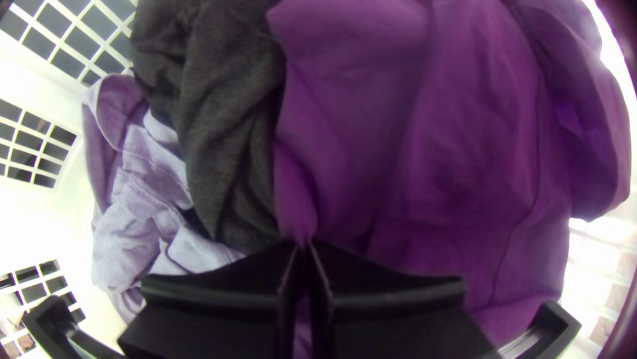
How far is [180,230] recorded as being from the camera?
12.4cm

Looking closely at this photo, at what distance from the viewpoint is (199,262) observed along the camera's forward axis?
0.399 feet

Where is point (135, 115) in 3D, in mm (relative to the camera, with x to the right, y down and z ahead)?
(-130, -53, 138)

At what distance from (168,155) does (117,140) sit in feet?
0.177

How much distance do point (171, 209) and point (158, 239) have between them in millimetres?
29

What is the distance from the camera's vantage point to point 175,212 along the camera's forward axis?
5.24 inches

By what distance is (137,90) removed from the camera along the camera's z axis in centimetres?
13.5

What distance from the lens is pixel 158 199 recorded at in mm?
127

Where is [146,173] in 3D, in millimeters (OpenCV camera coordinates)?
(-106, -7, 130)

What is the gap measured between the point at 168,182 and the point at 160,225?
33 millimetres

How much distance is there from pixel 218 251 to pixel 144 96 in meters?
0.129

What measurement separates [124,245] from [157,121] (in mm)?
95

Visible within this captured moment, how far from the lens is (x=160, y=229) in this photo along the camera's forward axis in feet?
0.454

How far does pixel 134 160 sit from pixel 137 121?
3.2cm

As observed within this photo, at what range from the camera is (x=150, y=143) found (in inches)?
5.21

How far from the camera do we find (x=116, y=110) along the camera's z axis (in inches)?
4.79

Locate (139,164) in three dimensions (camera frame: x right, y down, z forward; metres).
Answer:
(-0.115, -0.014, 0.131)

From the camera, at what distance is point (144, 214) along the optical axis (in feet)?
0.408
